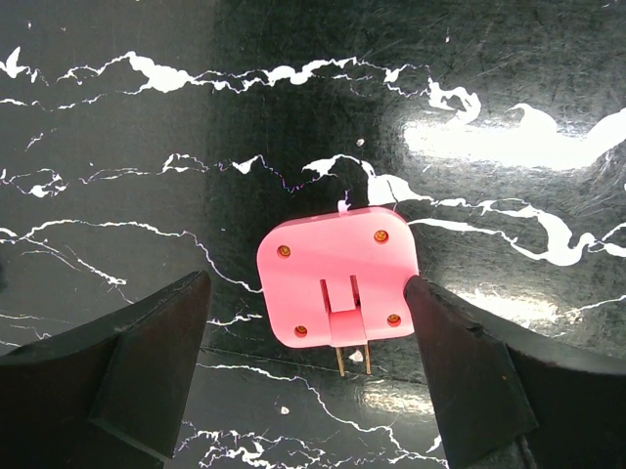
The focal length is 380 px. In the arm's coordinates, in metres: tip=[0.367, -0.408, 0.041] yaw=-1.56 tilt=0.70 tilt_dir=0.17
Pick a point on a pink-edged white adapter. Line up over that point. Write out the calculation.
Pink-edged white adapter: pixel (335, 271)
Spot straight below the gripper: (312, 281)
Offset right in the image: about 0.009 m
Offset up in the image: about 0.005 m
Image right, in the arm's axes = (cos(yaw), sin(yaw)) = (cos(-1.56), sin(-1.56)) = (0.011, -1.000)
Image up, in the arm's axes = (-sin(yaw), cos(yaw)) = (1.000, 0.011)
Move = offset right * image right + offset up * image up = 0.009 * (0.011, -1.000) + 0.005 * (1.000, 0.011) = (0.005, -0.009) m
New position = tip + move = (0.367, -0.408) + (0.005, -0.009) = (0.372, -0.417) m
Length of the move = sqrt(0.005^2 + (-0.009)^2) = 0.010 m
Lined up before the move (within 0.02 m)? 0.010 < 0.02, so yes
